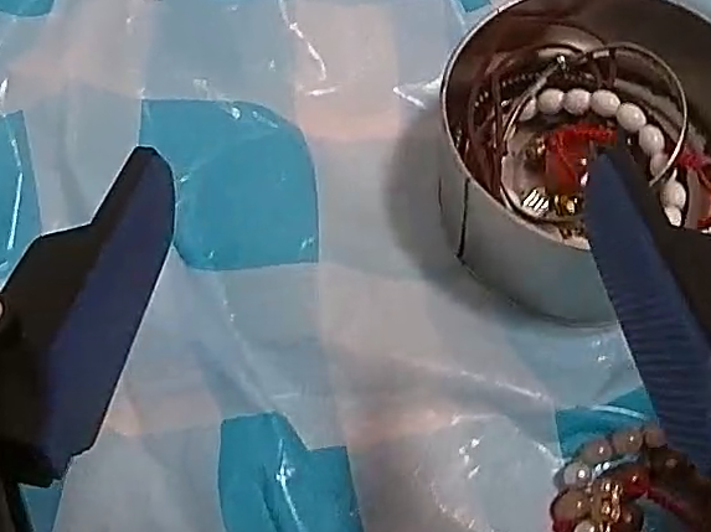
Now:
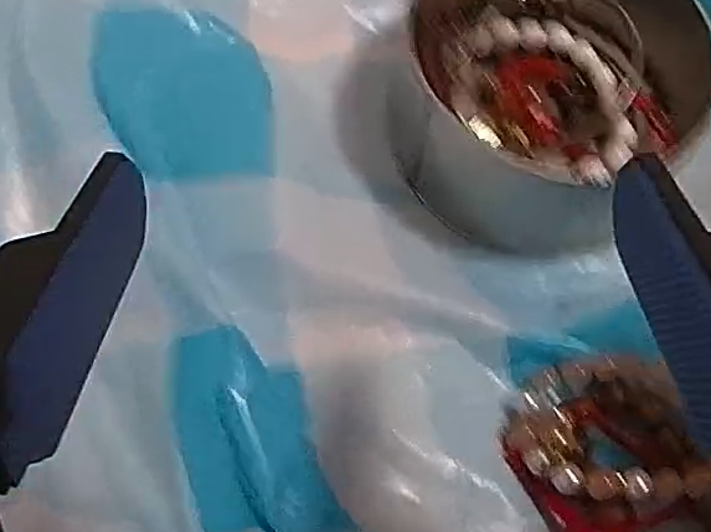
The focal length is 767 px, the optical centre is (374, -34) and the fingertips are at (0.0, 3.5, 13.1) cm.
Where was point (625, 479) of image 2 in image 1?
out of view
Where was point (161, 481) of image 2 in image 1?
out of view
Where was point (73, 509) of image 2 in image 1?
out of view
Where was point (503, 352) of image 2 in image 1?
[553, 426]
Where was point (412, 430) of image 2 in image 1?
[458, 505]
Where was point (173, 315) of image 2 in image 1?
[217, 401]
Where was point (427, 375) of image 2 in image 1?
[473, 450]
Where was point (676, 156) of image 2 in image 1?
out of view
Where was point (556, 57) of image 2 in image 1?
[603, 122]
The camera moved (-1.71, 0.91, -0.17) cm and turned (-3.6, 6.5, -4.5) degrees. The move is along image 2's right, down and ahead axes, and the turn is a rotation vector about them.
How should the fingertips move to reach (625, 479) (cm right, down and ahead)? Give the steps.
Same point in image 1: out of view, so can't triangulate
Depth ≈ 15.1 cm
Right of the camera ≈ 6.2 cm
Down from the camera ≈ 12.7 cm
From the fingertips = (right, down, depth) - fingertips = (6.2, 12.7, 15.1) - (0.0, 3.5, 13.1) = (6.2, 9.2, 2.0) cm
Between the fingers? no
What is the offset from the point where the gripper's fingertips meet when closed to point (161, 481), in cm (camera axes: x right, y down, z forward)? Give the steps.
Same point in image 1: out of view, so can't triangulate
Depth ≈ 14.8 cm
Right of the camera ≈ -5.1 cm
Down from the camera ≈ 12.4 cm
From the fingertips = (right, down, depth) - fingertips = (-5.1, 12.4, 14.8) - (0.0, 3.5, 13.1) = (-5.1, 8.9, 1.7) cm
Between the fingers? no
